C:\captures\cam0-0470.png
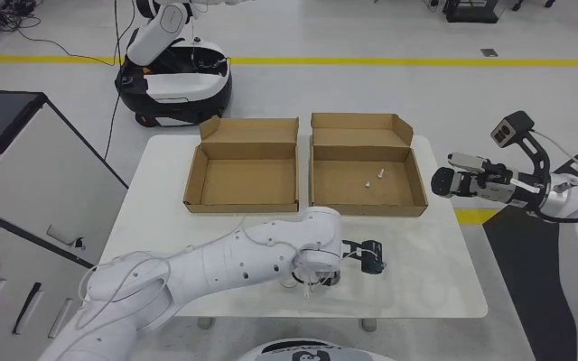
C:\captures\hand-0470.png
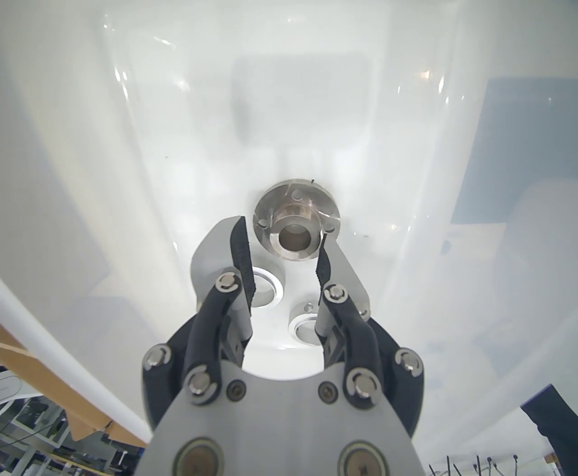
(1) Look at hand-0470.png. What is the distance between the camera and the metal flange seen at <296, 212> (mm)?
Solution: 122 mm
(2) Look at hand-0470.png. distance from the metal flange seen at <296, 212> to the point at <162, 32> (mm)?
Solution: 115 mm
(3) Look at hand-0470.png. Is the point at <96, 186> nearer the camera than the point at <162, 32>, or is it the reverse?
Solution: the point at <162, 32>
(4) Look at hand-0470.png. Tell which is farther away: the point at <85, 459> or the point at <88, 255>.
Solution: the point at <85, 459>
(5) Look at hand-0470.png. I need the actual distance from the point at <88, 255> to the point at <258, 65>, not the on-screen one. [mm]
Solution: 204 mm
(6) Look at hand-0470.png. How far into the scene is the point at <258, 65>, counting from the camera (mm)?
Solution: 105 mm
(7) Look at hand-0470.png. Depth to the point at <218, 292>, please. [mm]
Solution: 87 mm
